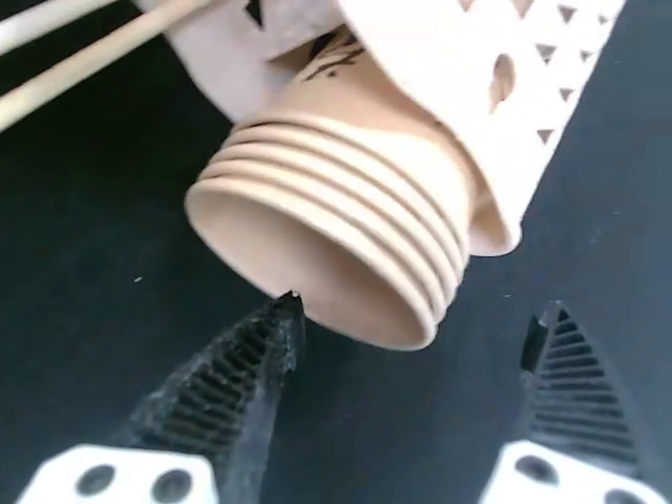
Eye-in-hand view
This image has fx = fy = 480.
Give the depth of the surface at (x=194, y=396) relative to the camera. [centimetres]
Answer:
Approximately 9.4cm
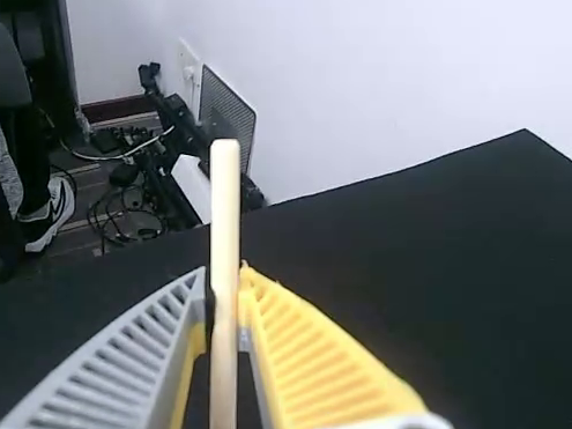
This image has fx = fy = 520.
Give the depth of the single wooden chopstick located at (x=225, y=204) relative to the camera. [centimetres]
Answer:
Approximately 13.3cm
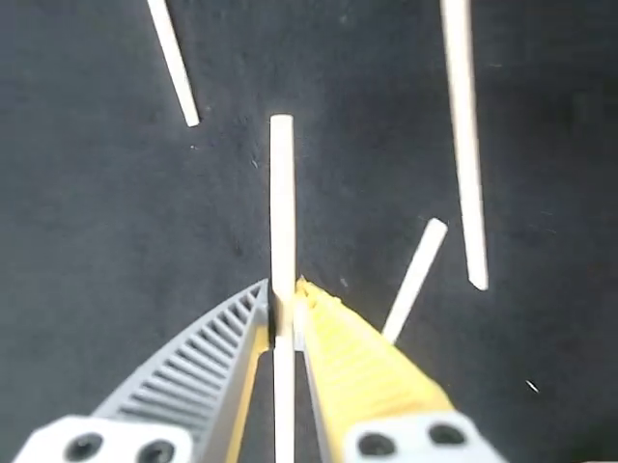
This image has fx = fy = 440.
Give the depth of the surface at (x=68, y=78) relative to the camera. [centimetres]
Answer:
Approximately 17.9cm
